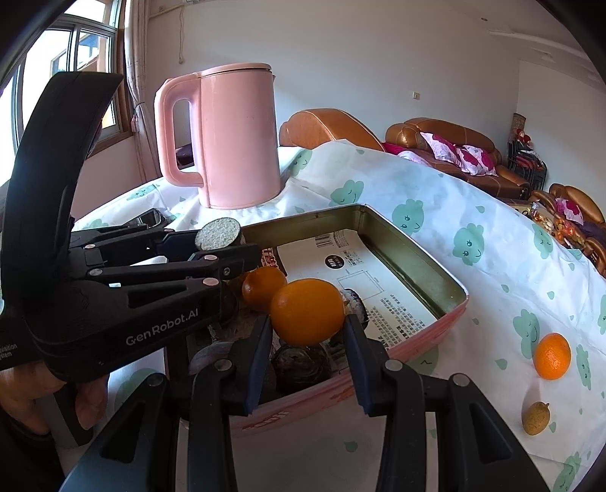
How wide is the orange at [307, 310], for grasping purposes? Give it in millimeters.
Approximately 36 millimeters.
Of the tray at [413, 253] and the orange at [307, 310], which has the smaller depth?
The orange.
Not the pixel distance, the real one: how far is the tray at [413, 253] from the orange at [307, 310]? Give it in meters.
Approximately 0.124 meters.
